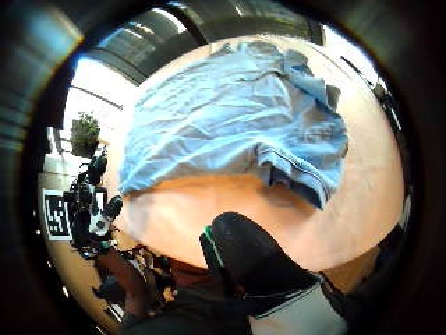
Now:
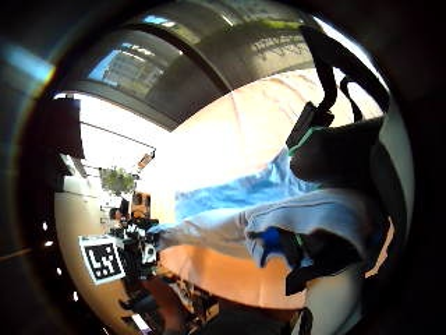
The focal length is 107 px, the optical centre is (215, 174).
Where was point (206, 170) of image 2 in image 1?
[160, 92]
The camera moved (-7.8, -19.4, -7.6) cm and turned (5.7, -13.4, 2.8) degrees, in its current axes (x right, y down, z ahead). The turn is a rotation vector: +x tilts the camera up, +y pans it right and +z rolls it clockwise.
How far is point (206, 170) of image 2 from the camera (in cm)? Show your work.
Match in image 1: (160, 92)
Lens distortion: too large to triangulate
Estimated depth: about 37.6 cm
